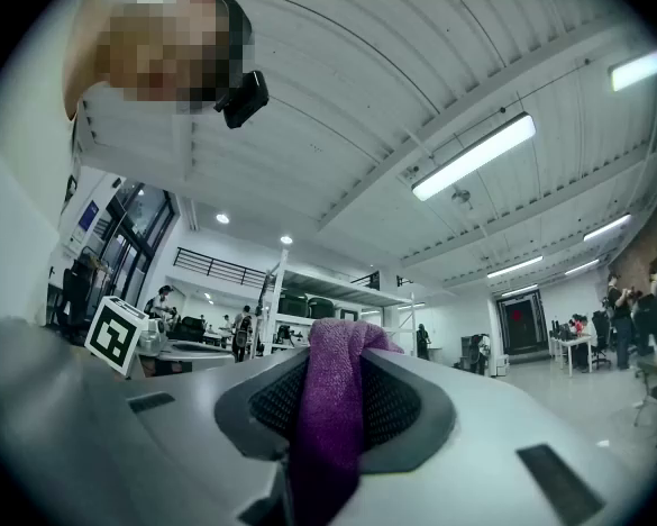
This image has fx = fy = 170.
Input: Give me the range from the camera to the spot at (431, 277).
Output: It's 13.1 ft away.
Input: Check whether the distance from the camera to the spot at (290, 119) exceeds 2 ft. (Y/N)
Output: Y
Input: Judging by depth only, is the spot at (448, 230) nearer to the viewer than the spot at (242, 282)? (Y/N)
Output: Y
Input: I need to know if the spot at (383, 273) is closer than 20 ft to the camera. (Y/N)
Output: Y
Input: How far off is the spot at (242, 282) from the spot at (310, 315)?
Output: It comes to 20.8 ft.
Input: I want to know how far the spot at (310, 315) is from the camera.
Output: Estimated at 5.3 ft.
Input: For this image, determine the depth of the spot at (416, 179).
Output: I'd estimate 5.4 ft.
